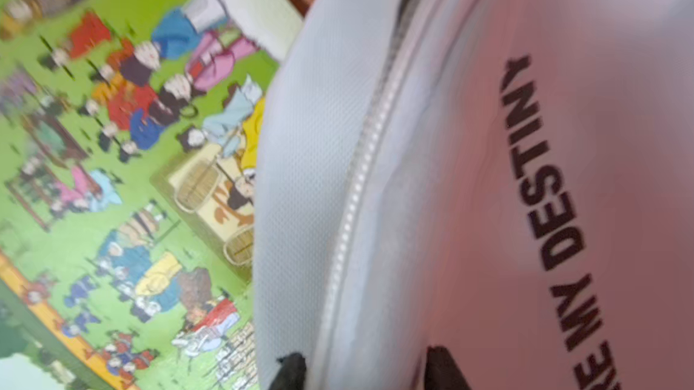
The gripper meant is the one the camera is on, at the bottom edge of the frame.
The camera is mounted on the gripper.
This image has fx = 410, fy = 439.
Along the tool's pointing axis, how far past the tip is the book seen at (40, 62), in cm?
Approx. 7.5 cm
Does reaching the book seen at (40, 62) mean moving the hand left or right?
Left
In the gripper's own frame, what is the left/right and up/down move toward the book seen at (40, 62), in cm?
Left by 11.0 cm, up by 4.6 cm
